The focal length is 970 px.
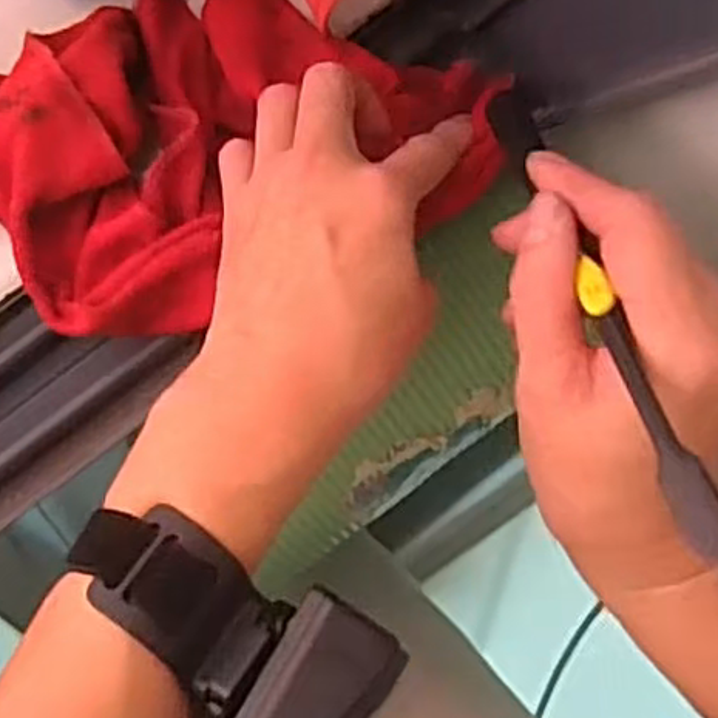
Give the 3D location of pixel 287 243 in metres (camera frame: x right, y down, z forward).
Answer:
(-0.024, -0.039, 0.324)

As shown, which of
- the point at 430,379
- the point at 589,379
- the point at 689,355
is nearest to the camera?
the point at 689,355

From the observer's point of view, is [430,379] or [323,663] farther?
[430,379]

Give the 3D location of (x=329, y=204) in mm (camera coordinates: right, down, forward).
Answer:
(-10, -52, 324)

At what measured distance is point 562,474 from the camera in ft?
1.010

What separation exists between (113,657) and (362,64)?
0.249 metres

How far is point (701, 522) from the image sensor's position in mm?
239

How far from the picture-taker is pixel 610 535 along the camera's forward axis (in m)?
0.309

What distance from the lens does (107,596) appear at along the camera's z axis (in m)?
0.277

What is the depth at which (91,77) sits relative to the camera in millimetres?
369

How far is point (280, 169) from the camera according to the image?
0.344 metres

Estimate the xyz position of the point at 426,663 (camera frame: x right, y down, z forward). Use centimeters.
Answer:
(3.6, 17.0, 57.4)

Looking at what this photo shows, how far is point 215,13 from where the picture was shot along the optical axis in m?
0.399

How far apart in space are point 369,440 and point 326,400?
0.191 metres

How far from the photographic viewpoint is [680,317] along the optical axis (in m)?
0.277

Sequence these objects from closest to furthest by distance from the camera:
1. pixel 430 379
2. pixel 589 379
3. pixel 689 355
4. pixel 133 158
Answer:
pixel 689 355 → pixel 589 379 → pixel 133 158 → pixel 430 379

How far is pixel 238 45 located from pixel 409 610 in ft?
1.294

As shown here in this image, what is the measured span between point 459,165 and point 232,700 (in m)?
0.211

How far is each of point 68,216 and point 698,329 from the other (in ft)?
0.791

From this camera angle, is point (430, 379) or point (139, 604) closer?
point (139, 604)

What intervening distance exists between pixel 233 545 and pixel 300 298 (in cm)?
8.1

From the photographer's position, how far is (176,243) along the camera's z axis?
372mm

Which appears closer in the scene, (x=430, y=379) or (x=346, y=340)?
(x=346, y=340)
